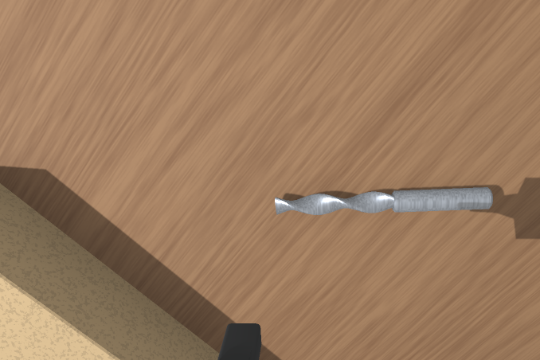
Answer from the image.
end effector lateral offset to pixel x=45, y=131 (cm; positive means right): -15.1
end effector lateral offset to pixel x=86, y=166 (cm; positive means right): -13.5
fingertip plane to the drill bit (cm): 9.6
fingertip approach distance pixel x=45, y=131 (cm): 10.6
